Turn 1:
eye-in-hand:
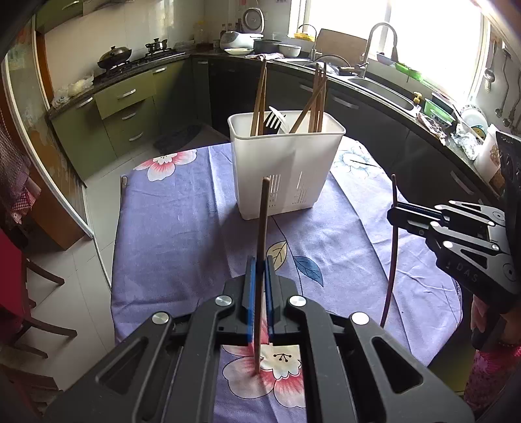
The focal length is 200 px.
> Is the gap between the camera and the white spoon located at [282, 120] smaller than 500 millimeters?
Yep.
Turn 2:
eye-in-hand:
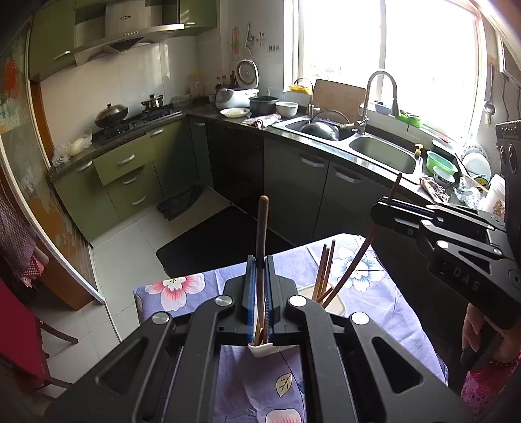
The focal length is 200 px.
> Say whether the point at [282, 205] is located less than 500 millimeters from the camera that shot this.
Nope.
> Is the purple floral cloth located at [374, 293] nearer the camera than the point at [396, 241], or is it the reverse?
The purple floral cloth located at [374, 293].
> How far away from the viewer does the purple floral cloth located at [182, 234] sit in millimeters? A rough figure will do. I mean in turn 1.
~309 millimeters.
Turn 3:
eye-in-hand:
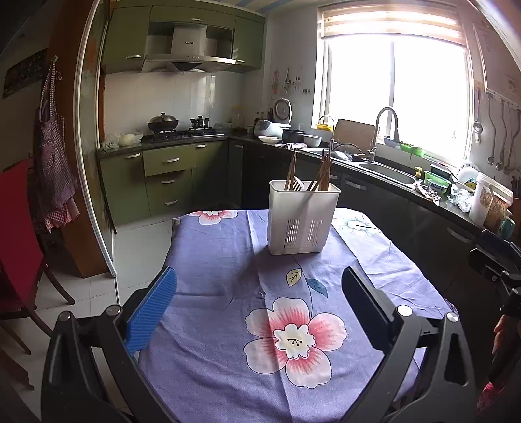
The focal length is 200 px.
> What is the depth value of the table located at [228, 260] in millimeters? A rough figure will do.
~427 millimeters.
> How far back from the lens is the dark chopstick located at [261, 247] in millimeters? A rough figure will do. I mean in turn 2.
~116 millimeters.
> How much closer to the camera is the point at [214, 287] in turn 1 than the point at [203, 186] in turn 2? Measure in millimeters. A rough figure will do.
1731 millimeters.
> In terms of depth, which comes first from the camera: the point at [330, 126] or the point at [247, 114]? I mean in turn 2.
The point at [330, 126].
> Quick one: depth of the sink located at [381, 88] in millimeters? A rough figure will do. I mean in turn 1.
~853 millimeters.
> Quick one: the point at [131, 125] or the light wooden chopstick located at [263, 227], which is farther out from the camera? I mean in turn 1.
The point at [131, 125].
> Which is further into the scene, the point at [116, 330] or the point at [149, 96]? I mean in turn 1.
The point at [149, 96].
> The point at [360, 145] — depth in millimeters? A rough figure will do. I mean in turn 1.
~509 millimeters.
